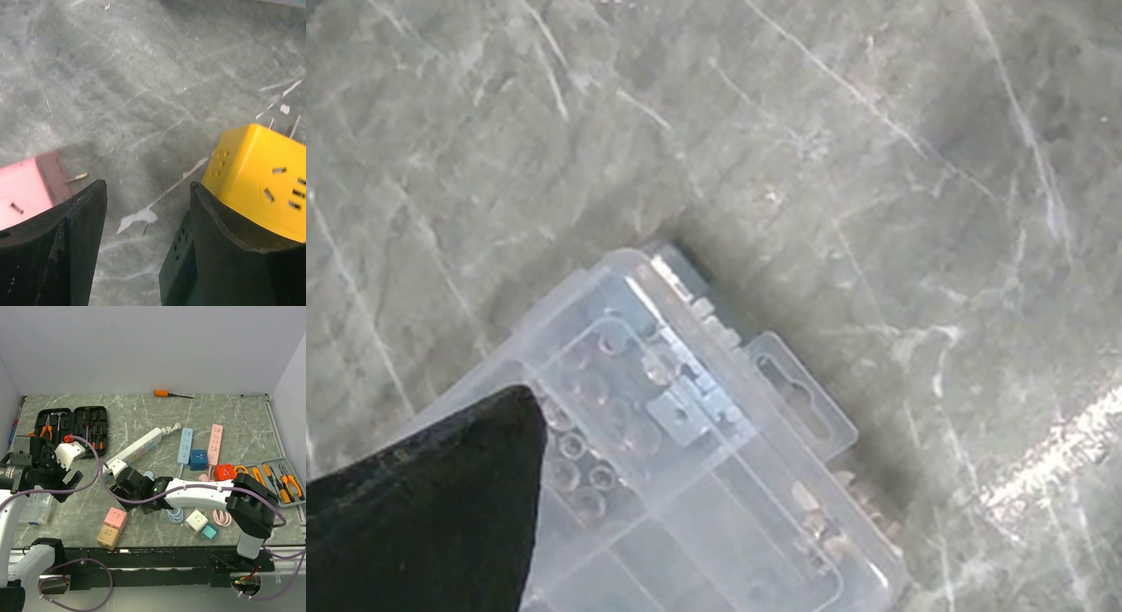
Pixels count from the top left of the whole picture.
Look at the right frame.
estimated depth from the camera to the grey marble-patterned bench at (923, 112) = 315 mm
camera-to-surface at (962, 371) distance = 333 mm
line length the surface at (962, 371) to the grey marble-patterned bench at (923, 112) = 83 mm
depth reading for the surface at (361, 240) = 387 mm
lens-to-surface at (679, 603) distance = 342 mm
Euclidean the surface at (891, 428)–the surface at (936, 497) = 28 mm
